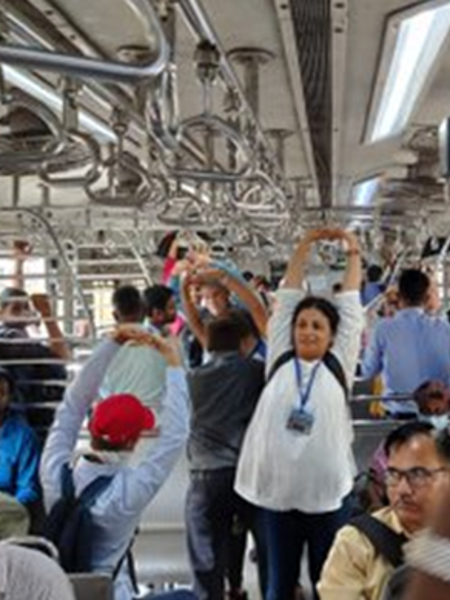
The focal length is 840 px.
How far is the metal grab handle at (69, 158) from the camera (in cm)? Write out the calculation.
Opposite edges: (38, 165), (100, 165)
Real size ≈ 16.8 cm
Size in pixels = 100 − 38 = 62 px
Depth = focal length × real size / size in pixels = 840 × 16.8 / 62 = 227.6 cm
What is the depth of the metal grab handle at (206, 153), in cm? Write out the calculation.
Opposite edges: (168, 151), (251, 151)
Real size ≈ 20.2 cm
Size in pixels = 251 − 168 = 83 px
Depth = focal length × real size / size in pixels = 840 × 20.2 / 83 = 204.4 cm
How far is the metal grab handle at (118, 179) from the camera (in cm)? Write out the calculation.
Opposite edges: (83, 186), (151, 186)
Real size ≈ 23.3 cm
Size in pixels = 151 − 83 = 68 px
Depth = focal length × real size / size in pixels = 840 × 23.3 / 68 = 287.8 cm
